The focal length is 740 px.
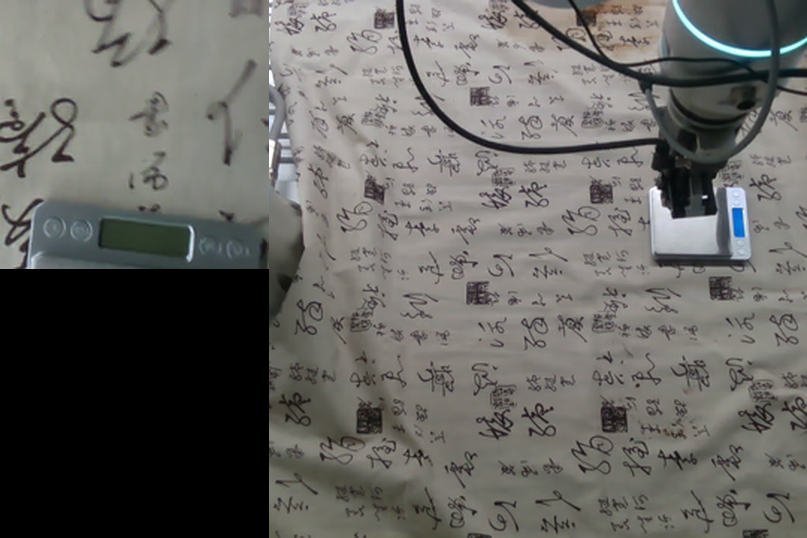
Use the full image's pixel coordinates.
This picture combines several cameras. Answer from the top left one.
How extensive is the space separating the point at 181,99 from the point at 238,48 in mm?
36

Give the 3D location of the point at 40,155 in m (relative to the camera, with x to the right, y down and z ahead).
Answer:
(-0.044, 0.010, 0.343)

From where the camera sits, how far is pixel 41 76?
0.345 m

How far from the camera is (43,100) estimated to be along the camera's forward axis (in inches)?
13.56

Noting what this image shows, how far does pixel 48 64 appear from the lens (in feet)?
1.134

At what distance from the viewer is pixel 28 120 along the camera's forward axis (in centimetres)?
34.3

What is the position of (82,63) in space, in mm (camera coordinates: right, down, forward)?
(-24, -34, 347)

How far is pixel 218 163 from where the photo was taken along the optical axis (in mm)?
352

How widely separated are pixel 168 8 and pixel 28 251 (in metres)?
0.131

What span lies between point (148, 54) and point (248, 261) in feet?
0.343

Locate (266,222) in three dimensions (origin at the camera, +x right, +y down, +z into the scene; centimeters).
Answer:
(6.0, 4.0, 35.4)

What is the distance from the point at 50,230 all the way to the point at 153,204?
50 millimetres

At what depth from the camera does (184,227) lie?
34.2cm

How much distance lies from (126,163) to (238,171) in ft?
0.169

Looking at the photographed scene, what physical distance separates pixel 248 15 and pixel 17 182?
0.134 meters

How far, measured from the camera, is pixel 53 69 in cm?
34.6

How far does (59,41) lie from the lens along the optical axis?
0.347 metres

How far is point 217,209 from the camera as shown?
0.352 meters
